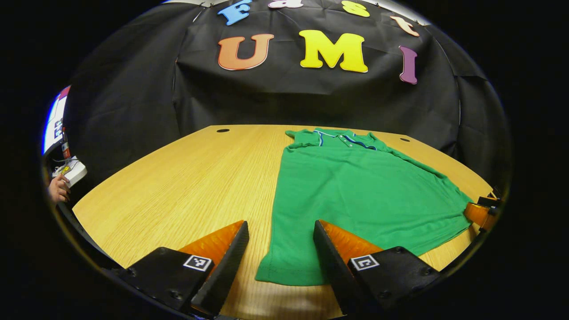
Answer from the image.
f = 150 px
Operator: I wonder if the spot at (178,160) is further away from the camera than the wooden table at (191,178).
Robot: Yes.
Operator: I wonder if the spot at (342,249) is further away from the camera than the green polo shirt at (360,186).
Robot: No.
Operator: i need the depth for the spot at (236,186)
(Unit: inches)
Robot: 7.5 in.
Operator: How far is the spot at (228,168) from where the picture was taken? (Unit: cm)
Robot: 23.6 cm.
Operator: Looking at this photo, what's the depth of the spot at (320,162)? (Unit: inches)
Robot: 10.3 in.
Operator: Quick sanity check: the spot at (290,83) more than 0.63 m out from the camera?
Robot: No.
